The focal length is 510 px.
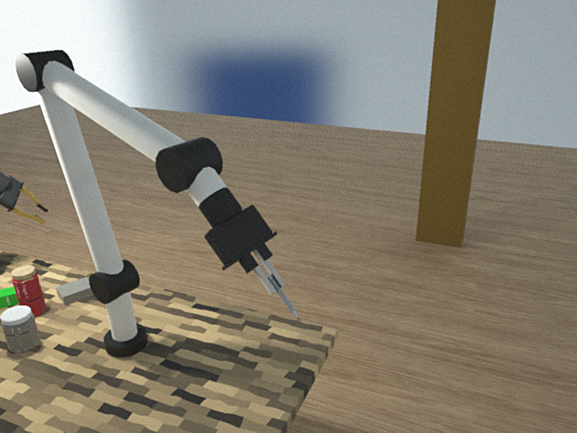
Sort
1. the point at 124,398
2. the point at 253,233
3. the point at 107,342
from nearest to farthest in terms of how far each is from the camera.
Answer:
the point at 253,233 < the point at 124,398 < the point at 107,342

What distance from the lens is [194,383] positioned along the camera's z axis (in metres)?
1.170

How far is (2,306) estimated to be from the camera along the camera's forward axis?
1468 millimetres

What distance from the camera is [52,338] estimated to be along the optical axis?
4.386ft

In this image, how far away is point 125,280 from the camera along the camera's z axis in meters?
1.204

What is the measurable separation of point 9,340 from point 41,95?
610mm

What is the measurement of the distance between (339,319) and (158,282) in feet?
3.292

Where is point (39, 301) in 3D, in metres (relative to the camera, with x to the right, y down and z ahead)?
(-0.679, 0.233, 1.415)

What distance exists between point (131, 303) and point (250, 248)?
1.694 feet

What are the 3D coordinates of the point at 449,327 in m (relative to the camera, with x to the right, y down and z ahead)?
(0.740, 0.512, 2.308)

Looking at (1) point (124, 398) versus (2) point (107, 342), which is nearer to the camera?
(1) point (124, 398)

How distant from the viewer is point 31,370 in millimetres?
1230

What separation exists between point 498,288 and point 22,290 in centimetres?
217.2

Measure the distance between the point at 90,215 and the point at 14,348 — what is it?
42.1 cm

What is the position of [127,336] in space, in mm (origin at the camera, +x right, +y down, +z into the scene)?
(-393, 295, 1261)

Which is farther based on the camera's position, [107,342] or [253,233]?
[107,342]

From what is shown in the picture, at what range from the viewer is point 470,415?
183.8 cm

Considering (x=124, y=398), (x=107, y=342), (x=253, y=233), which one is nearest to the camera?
(x=253, y=233)

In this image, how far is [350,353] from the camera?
7.126 ft

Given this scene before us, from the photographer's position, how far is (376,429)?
1.795 m

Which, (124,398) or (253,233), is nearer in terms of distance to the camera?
(253,233)

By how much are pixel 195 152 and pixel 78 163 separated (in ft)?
1.286

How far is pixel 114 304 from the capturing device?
47.90 inches
